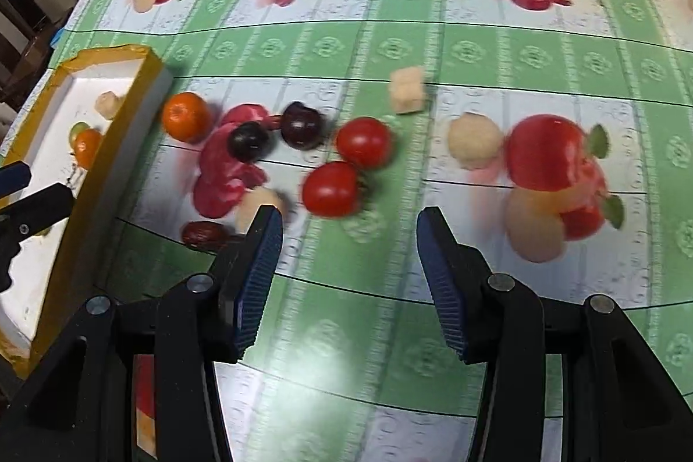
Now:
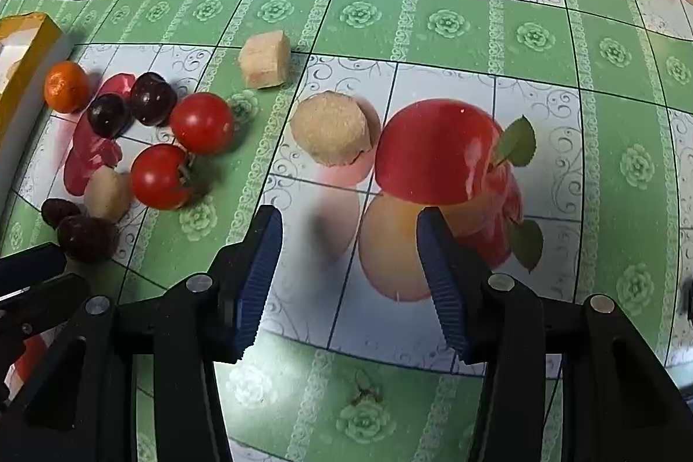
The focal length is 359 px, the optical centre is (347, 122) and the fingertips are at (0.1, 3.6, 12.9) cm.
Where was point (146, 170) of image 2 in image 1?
[322, 185]
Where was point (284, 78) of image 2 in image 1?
[425, 104]
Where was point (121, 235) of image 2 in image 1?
[281, 249]
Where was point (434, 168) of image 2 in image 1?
[546, 165]
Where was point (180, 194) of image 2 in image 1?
[353, 203]
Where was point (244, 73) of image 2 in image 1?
[395, 101]
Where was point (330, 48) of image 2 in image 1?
[452, 79]
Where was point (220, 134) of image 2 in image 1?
[384, 151]
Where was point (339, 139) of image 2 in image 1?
[486, 149]
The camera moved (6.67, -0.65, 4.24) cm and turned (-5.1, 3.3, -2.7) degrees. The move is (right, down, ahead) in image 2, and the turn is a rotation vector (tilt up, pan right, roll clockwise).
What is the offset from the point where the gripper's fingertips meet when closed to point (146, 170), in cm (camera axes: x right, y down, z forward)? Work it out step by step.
Same point in image 1: (322, 185)
Lens distortion: too large to triangulate
Depth by eye ≈ 14.0 cm
Right of the camera ≈ -8.9 cm
Down from the camera ≈ 2.1 cm
From the fingertips = (right, down, depth) - fingertips = (-8.9, 2.1, 14.0) - (0.1, 3.6, 12.9) = (-9.0, -1.5, 1.1) cm
Would the fingertips close on that exact spot? no
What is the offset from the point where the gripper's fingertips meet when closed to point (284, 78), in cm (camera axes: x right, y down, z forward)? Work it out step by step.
Same point in image 1: (425, 104)
Lens distortion: small
Corrected for the turn = (425, 104) rotated by (5.1, -3.3, 2.7) degrees = (406, 75)
Parallax in x = 406 - 284 = 122 px
Pixels from centre = 406 - 347 = 59 px
Depth = (focal length · move right - pixels from centre · move ahead) / parallax = (359 · 6.67 - 59 · 4.24) / 122 = (2394.53 - 250.16) / 122 = 2144.37 / 122 = 17.6 cm
Right of the camera = (x - centre x) · depth / focal length = (284 - 347) · 17.6 / 359 = -3.1 cm
Down from the camera = (y - centre y) · depth / focal length = (78 - 122) · 17.6 / 359 = -2.2 cm
From the fingertips = (right, down, depth) - fingertips = (-3.1, -2.2, 17.6) - (0.1, 3.6, 12.9) = (-3.2, -5.8, 4.7) cm
Would the fingertips close on that exact spot? no
